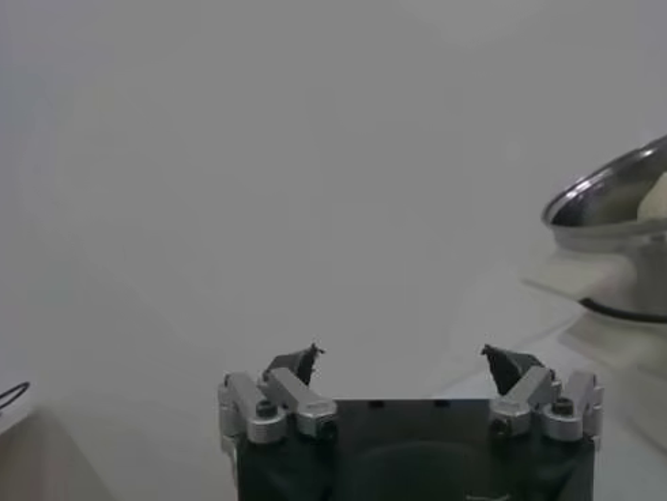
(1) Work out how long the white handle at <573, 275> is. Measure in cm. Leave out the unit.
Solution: 7
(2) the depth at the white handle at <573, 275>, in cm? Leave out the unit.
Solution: 31
